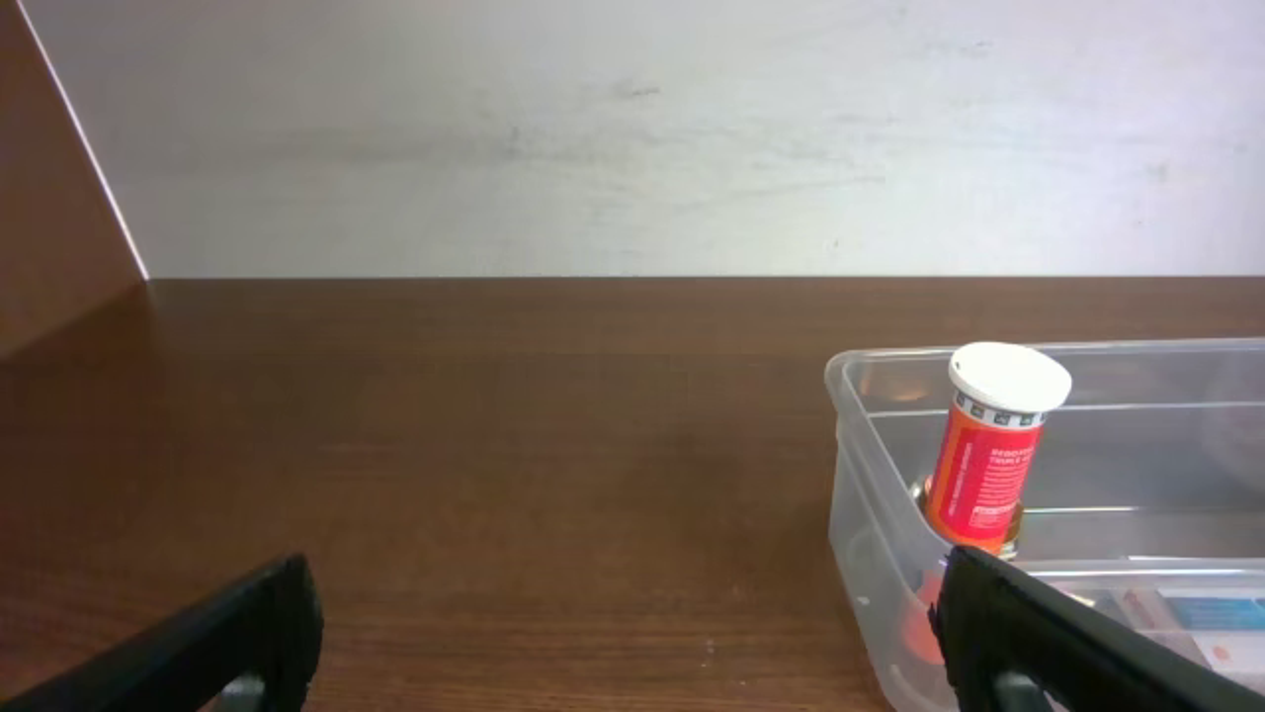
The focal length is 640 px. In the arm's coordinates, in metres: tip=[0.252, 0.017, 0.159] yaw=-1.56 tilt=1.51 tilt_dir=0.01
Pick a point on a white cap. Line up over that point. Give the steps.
White cap: at (1003, 374)
Where the gripper would land: below the picture
Offset right in the picture ≈ 0.116 m
Offset up in the picture ≈ 0.109 m
Picture right, in the arm's axes = (cos(yaw), sin(yaw)) = (cos(-1.56), sin(-1.56)) = (0.011, -1.000)
Picture up, in the arm's axes = (-sin(yaw), cos(yaw)) = (1.000, 0.011)
Move = offset right × picture right + offset up × picture up = 0.116 × (0.011, -1.000) + 0.109 × (1.000, 0.011) = (0.110, -0.115) m
Target = tip + move = (0.252, 0.017) + (0.110, -0.115) = (0.362, -0.098) m
Distance to move = √(0.110² + (-0.115)²) = 0.159 m
Lined up already (within 0.02 m)? 0.159 ≥ 0.02, so no
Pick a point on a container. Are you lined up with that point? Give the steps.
Container: at (1143, 493)
Where the gripper would land: below the picture
Offset right in the picture ≈ 0.261 m
Offset up in the picture ≈ 0.189 m
Picture right, in the arm's axes = (cos(yaw), sin(yaw)) = (cos(-1.56), sin(-1.56)) = (0.011, -1.000)
Picture up, in the arm's axes = (-sin(yaw), cos(yaw)) = (1.000, 0.011)
Move = offset right × picture right + offset up × picture up = 0.261 × (0.011, -1.000) + 0.189 × (1.000, 0.011) = (0.192, -0.259) m
Target = tip + move = (0.252, 0.017) + (0.192, -0.259) = (0.444, -0.242) m
Distance to move = √(0.192² + (-0.259)²) = 0.322 m
Lined up (within 0.02 m)? 0.322 ≥ 0.02, so no
